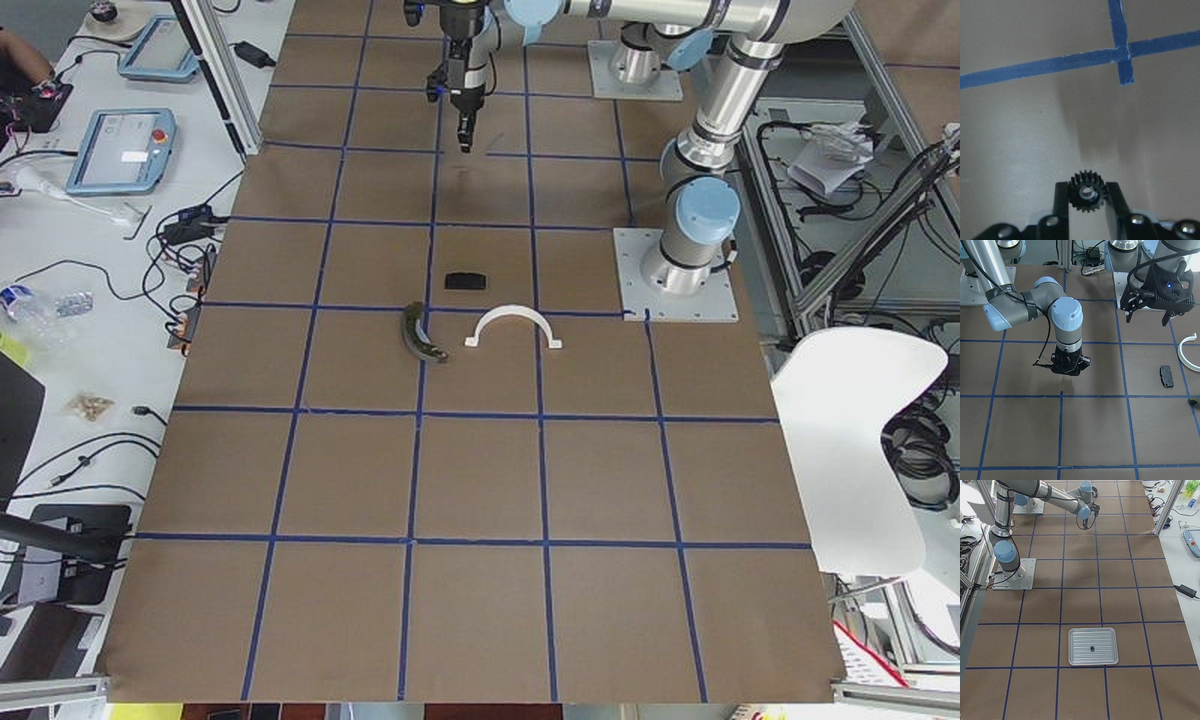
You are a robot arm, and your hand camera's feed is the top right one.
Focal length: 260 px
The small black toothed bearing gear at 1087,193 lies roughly 1.6 cm from the fingertips.
